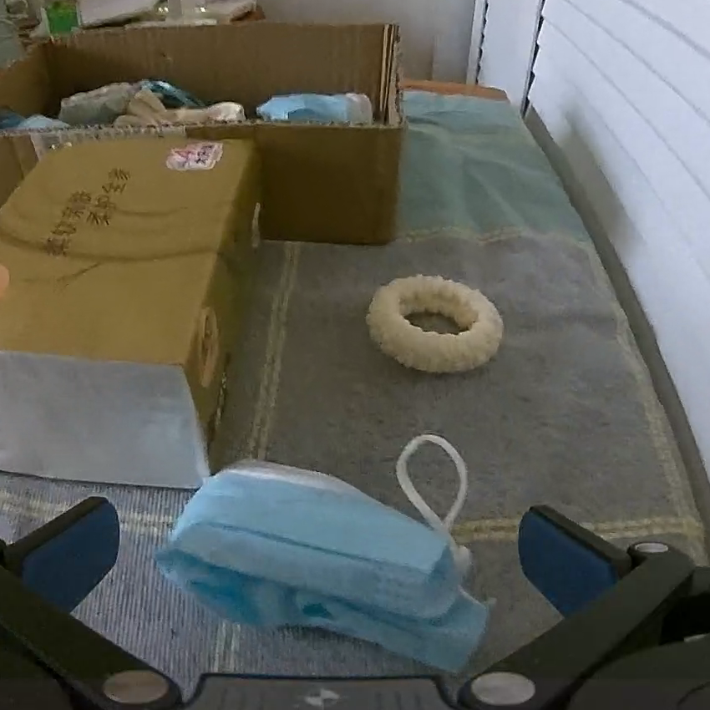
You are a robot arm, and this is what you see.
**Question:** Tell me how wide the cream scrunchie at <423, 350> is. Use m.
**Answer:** 0.047

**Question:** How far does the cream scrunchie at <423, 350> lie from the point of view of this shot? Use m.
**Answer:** 0.206

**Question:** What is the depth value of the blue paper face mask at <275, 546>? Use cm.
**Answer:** 13.5

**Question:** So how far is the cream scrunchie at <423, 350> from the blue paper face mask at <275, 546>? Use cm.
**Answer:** 9.6

